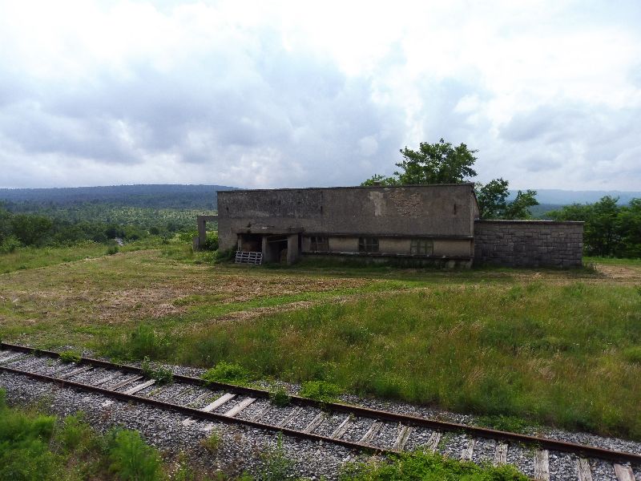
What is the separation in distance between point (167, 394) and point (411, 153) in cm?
3102

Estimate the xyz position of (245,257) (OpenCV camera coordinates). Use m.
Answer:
(-4.32, 0.99, 25.97)

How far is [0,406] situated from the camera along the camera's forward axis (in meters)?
7.24

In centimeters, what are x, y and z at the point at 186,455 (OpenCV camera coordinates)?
(-181, 290, 606)

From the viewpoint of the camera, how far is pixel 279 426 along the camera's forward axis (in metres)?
6.61

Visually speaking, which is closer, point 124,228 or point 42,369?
point 42,369

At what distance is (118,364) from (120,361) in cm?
33

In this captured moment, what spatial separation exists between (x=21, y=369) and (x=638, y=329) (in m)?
13.7

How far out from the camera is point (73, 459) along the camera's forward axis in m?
6.07

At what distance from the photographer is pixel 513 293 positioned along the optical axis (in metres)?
14.5

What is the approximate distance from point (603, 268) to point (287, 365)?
67.3 feet

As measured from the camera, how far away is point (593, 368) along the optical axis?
8.36m

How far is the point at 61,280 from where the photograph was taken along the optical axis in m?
21.1

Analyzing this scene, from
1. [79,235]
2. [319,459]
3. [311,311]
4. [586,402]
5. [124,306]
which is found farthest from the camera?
[79,235]

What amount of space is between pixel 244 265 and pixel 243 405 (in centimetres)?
1804

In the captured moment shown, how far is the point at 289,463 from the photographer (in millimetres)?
5703

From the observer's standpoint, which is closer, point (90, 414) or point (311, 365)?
point (90, 414)

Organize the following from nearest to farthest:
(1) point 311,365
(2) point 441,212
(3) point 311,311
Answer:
(1) point 311,365 < (3) point 311,311 < (2) point 441,212

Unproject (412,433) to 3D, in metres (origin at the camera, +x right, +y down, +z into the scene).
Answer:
(1.33, 2.79, 6.52)

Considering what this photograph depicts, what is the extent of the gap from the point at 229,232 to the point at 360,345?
1890 centimetres

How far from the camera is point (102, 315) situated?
1393 cm

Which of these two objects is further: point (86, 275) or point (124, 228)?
point (124, 228)

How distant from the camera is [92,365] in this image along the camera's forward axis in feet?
31.3
